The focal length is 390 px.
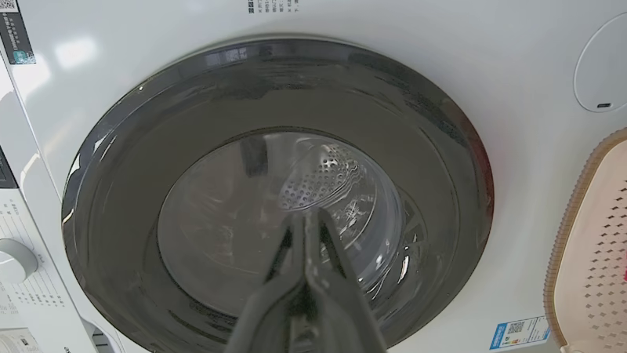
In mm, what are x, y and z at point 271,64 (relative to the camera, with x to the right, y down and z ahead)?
(-40, -106, 368)

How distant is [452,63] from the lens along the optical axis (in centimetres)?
44.8

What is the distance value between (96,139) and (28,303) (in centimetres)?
37.5

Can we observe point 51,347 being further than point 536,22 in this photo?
Yes

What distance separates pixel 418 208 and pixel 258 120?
23.4 centimetres

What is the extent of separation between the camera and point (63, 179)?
451 millimetres

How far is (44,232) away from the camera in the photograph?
515 millimetres

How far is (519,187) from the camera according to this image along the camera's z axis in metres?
0.55

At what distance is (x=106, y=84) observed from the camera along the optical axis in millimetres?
400

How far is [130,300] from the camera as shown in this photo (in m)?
0.49

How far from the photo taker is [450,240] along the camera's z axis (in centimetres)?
51.7

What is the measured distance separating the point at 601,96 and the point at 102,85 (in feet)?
1.98

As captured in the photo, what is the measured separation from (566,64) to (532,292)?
0.39m

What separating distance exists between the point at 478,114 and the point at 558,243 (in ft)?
0.66

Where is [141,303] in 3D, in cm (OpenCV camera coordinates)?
(-22.9, 16.9, 50.0)

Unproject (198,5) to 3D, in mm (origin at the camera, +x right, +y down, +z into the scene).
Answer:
(-112, -166, 376)

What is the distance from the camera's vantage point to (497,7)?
428 millimetres

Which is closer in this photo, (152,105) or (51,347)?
(152,105)

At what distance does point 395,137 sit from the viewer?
43.6 cm

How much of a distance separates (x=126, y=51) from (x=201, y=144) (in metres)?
0.12
